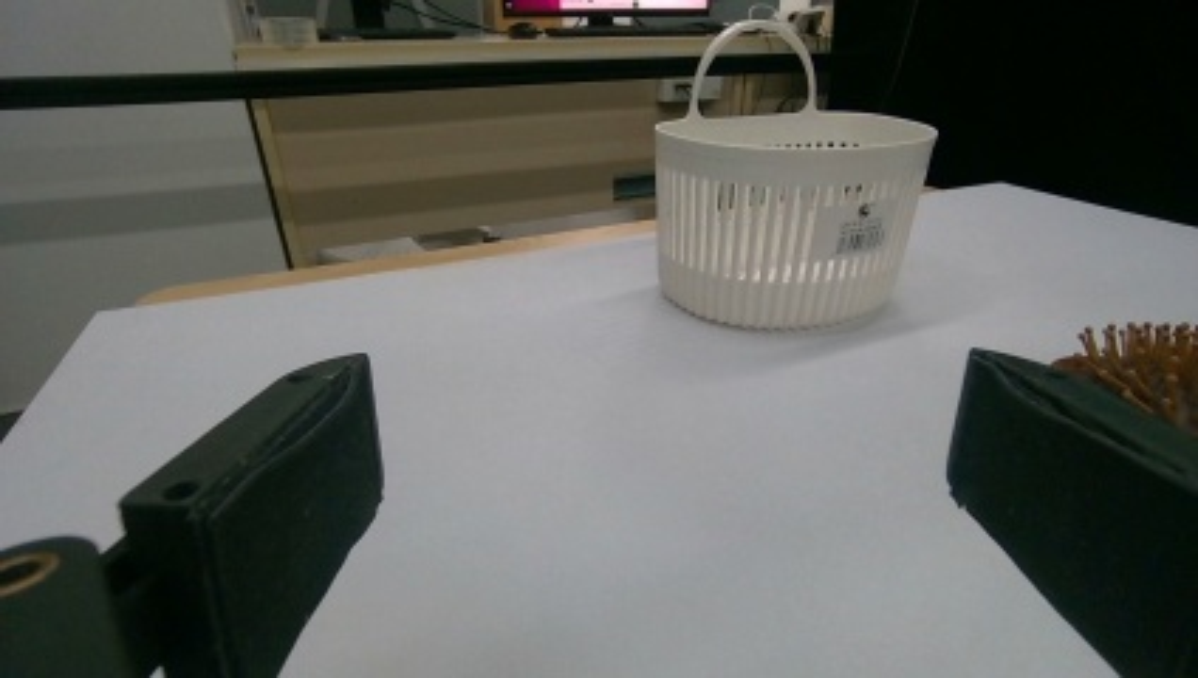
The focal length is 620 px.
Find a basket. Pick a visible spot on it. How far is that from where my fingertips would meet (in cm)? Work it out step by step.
Where the fingertips would meet: at (652, 379), depth ~ 11.4 cm
Basket: at (786, 190), depth ~ 30.1 cm
Forward = object depth - fingertip depth = 30.1 - 11.4 = 18.7 cm
Right of the fingertips ~ 8.2 cm
Down from the fingertips ~ -8.1 cm
Total distance = sqrt(forward**2 + right**2 + down**2) = sqrt(18.7**2 + 8.2**2 + (-8.1)**2) = 22.0 cm
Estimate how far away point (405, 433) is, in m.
0.262
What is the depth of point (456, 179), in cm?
144.7
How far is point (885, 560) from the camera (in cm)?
19.7
